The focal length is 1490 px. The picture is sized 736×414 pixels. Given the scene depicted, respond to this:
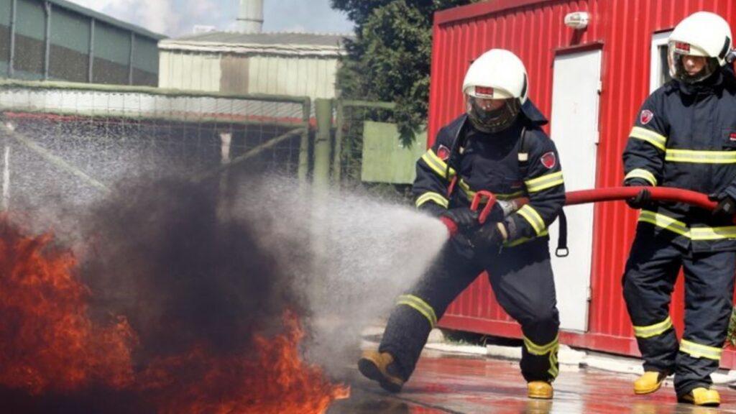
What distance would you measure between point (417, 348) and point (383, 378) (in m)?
0.26

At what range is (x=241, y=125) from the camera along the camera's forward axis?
49.4 feet

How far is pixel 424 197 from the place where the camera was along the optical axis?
796 centimetres

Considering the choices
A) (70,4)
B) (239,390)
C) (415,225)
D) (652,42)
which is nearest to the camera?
(239,390)

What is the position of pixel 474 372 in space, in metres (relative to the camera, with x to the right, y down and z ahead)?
(0.73, 1.13, 10.20)

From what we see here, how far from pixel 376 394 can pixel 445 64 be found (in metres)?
6.78

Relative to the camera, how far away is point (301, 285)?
673 cm

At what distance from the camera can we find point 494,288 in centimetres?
807

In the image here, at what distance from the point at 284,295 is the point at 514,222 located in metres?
1.63

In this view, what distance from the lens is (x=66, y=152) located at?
1483 cm

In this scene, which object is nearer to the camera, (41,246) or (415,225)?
(41,246)

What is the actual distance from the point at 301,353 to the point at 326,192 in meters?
5.03

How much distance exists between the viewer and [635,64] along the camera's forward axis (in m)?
11.3

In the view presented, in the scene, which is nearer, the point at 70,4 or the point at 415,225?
the point at 415,225

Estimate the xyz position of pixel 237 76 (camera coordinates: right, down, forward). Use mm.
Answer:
(-1565, -1565, 17875)

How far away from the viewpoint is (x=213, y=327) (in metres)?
6.38

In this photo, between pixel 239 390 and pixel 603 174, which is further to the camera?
pixel 603 174

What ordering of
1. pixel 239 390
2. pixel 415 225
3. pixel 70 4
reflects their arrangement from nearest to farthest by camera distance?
pixel 239 390 < pixel 415 225 < pixel 70 4

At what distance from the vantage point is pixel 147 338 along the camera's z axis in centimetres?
628

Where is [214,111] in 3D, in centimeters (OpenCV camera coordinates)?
(-152, -95, 1480)

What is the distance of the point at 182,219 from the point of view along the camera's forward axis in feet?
21.6

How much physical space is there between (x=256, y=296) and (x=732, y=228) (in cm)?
299

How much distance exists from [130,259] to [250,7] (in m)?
8.56
